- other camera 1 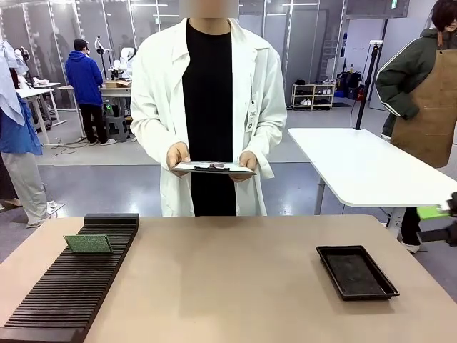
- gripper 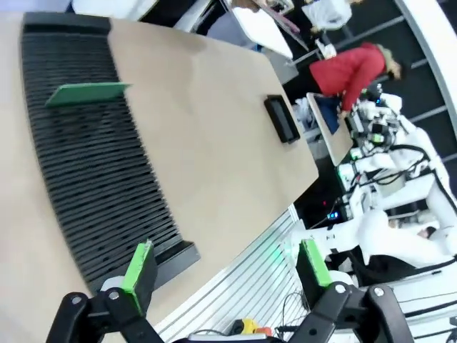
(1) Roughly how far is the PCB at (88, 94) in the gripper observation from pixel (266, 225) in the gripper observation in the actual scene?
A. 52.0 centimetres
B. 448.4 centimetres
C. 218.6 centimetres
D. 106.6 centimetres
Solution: A
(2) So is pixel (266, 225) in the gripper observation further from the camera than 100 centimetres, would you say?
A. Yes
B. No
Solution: B
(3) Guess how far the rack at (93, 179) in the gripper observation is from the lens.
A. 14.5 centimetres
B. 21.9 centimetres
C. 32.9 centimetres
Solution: C
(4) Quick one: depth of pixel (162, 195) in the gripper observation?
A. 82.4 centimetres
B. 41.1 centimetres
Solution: B
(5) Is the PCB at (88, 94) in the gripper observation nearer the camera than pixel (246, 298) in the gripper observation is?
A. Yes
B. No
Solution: A
